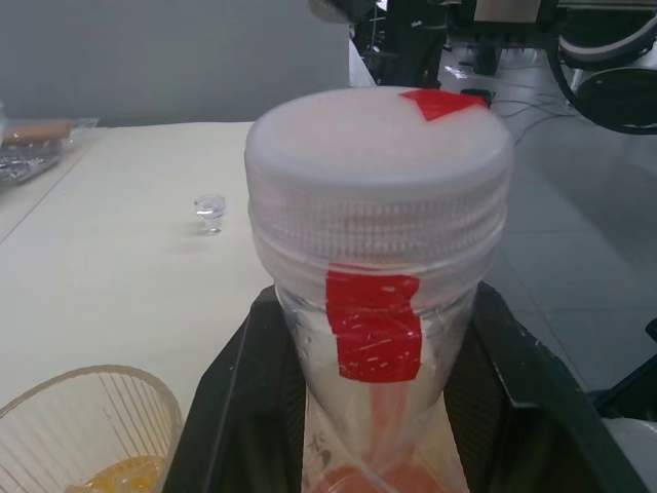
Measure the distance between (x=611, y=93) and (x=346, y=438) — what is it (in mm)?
305

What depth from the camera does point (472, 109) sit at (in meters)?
0.06

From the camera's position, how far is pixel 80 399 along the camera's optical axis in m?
0.15

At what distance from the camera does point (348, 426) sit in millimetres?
73

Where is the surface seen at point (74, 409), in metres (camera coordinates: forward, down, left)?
(0.152, 0.061, 0.096)

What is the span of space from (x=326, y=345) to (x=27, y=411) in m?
0.14

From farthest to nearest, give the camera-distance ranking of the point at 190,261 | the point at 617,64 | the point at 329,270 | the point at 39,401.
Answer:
the point at 190,261 → the point at 617,64 → the point at 39,401 → the point at 329,270

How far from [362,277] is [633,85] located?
1.018 ft

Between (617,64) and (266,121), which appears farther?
(617,64)

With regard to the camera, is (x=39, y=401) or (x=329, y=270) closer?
(x=329, y=270)

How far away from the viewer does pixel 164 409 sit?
146 mm

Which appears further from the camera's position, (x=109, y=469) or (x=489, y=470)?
(x=109, y=469)

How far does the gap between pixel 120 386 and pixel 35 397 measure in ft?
0.09

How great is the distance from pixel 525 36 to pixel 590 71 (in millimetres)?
167

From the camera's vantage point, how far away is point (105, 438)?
0.531ft

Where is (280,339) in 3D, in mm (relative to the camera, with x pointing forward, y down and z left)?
(65, 15, 7)

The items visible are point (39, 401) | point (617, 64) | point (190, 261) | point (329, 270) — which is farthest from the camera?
point (190, 261)

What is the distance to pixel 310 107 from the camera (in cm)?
6.3

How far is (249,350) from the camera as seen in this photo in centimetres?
6.3

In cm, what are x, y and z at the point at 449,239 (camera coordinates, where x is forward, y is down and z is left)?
(5.3, -0.1, -1.6)

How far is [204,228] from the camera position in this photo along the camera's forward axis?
15.37 inches

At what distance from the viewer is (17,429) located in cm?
13.9

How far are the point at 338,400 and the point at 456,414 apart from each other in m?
0.02
